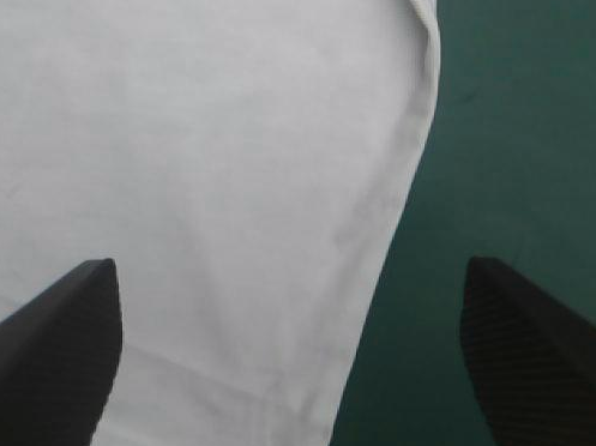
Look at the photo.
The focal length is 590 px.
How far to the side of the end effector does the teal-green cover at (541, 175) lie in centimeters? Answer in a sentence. Laterally, the teal-green cover lies away from the gripper tips by 10.2 cm right.
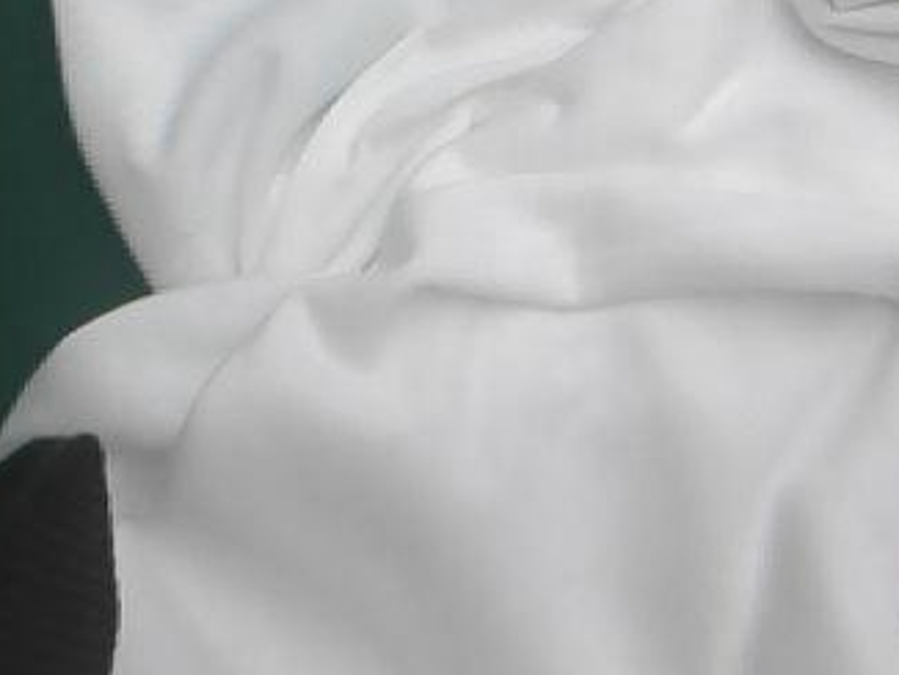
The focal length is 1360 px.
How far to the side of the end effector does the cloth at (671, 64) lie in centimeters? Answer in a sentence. Laterally, the cloth at (671, 64) lies away from the gripper tips by 3.2 cm right.
